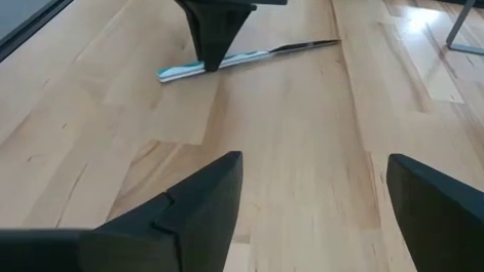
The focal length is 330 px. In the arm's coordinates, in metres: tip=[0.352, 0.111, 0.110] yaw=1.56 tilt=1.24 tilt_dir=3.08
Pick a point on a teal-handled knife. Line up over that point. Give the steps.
Teal-handled knife: pixel (188, 70)
Going straight down, the gripper lands: below the image
Gap right in the image ≈ -0.096 m
Gap up in the image ≈ 0.209 m
Image right, in the arm's axes = (cos(yaw), sin(yaw)) = (cos(1.56), sin(1.56)) = (0.011, 1.000)
Image up, in the arm's axes = (-sin(yaw), cos(yaw)) = (-1.000, 0.011)
Move = gap right × image right + gap up × image up = -0.096 × (0.011, 1.000) + 0.209 × (-1.000, 0.011) = (-0.210, -0.094) m
Target = tip + move = (0.352, 0.111) + (-0.210, -0.094) = (0.142, 0.017) m
Length of the move = √((-0.210)² + (-0.094)²) = 0.230 m
Lined up to begin with (within 0.02 m)? 0.230 ≥ 0.02, so no
